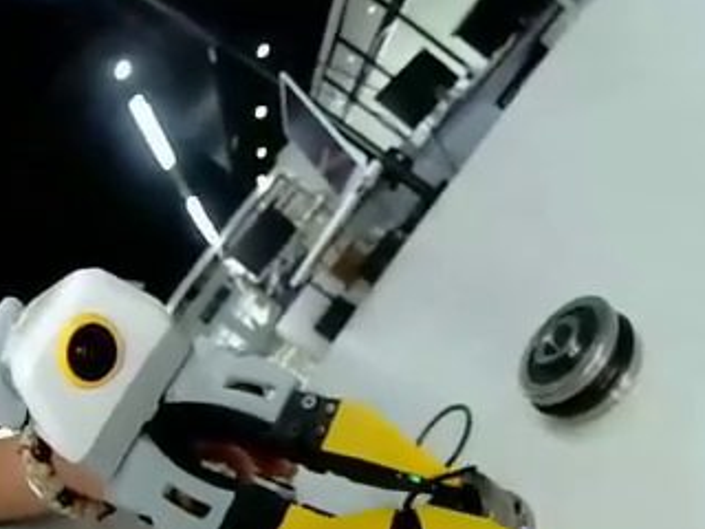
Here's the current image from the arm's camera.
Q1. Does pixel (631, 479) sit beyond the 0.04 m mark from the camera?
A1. Yes

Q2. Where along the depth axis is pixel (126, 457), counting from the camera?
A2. 0.162 m

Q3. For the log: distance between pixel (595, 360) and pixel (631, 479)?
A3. 0.038 m

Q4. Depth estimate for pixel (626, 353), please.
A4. 0.125 m

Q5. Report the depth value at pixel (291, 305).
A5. 4.015 m

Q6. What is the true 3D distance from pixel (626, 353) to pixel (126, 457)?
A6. 0.188 m

